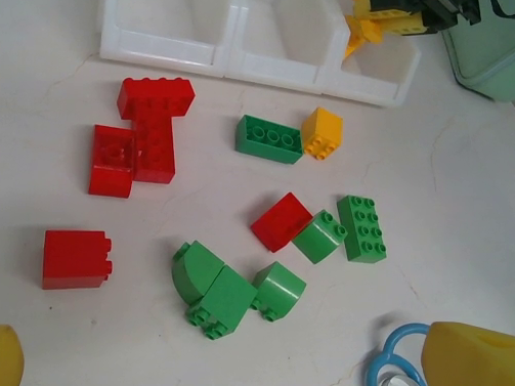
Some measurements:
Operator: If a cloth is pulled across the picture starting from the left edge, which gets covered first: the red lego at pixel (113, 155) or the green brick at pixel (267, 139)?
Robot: the red lego
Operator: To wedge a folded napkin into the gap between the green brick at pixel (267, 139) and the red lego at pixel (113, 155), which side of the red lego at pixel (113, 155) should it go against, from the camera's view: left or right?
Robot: right
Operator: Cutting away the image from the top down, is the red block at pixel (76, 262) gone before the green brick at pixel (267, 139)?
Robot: no
